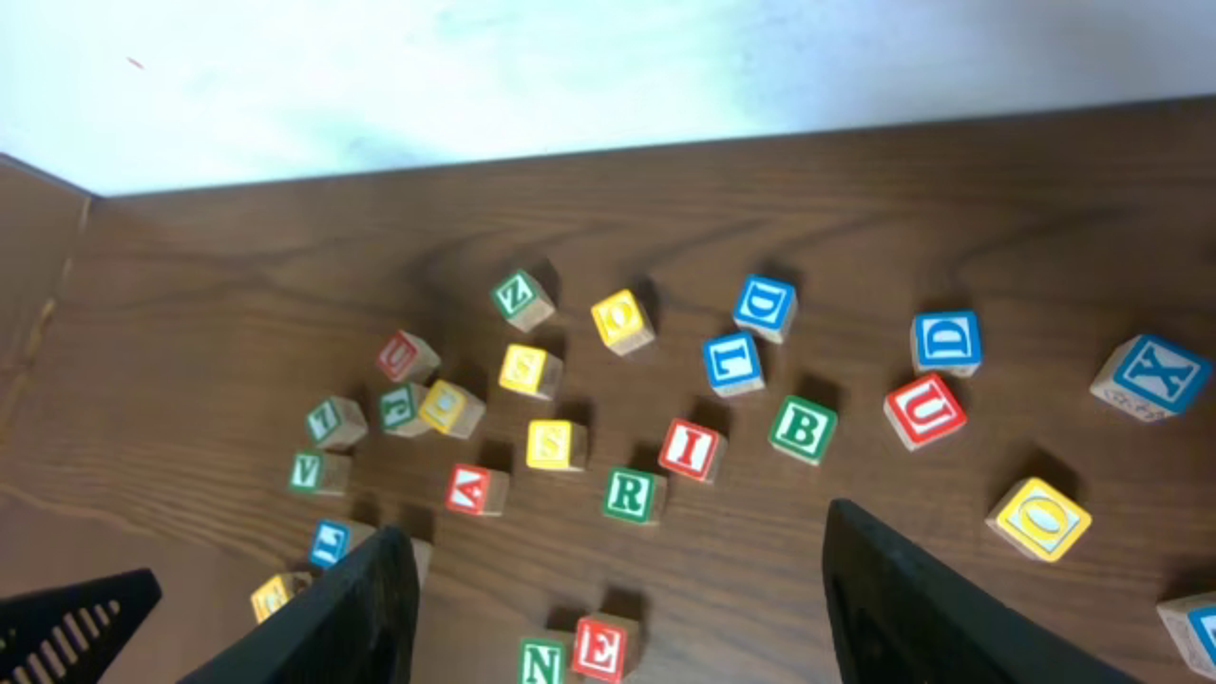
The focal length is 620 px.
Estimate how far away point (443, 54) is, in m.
0.41
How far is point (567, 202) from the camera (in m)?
0.49
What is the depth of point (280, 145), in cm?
55.1
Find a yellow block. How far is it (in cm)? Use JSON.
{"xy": [521, 373], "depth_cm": 42.5}
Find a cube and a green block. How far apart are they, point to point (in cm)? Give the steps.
Cube: at (926, 417), depth ≈ 32.8 cm
Green block: at (804, 426), depth ≈ 34.9 cm
Gap across the image ≈ 5.9 cm
Depth gap = 34.9 - 32.8 = 2.1 cm
Total distance = sqrt(gap across the image^2 + depth gap^2) = sqrt(5.9^2 + 2.1^2) = 6.3 cm
